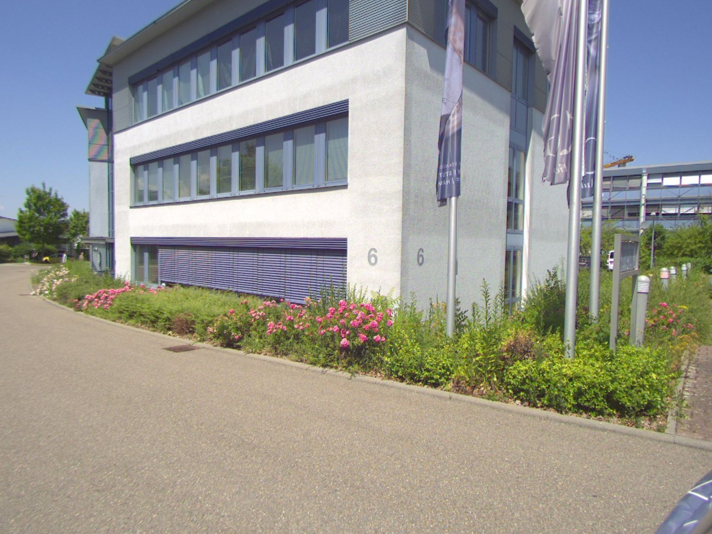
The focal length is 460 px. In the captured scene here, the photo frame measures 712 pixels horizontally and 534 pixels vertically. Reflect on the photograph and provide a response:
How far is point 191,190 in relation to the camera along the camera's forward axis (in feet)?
52.3

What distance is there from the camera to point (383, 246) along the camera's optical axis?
1044 centimetres

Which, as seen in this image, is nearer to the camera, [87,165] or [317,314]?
[317,314]

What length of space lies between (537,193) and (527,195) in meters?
0.50

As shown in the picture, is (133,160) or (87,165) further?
(87,165)

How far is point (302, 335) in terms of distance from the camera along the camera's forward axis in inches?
272

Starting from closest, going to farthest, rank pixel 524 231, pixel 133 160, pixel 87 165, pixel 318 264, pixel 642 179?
1. pixel 318 264
2. pixel 524 231
3. pixel 133 160
4. pixel 87 165
5. pixel 642 179

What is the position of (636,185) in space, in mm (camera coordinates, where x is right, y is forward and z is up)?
(29437, 49720, 8314)

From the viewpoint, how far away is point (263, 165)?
13.4 meters

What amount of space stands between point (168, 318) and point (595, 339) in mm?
7593

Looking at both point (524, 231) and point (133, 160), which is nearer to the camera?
point (524, 231)

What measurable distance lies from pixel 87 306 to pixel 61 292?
3.42 meters

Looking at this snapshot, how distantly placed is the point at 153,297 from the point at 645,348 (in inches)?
381

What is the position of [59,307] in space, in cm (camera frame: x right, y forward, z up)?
(-901, 1355, -118)

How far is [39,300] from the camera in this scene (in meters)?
15.3

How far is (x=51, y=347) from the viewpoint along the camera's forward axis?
24.7 ft

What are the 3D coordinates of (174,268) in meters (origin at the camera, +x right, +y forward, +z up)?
(-6.76, 16.76, -0.03)

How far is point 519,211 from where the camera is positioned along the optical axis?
15885mm

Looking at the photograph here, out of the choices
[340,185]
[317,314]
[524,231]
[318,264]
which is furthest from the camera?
[524,231]

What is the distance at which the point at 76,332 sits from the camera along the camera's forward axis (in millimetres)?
9125

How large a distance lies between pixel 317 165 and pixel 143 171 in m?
9.98

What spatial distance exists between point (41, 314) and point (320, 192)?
7.90 m

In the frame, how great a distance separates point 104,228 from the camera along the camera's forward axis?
2675cm
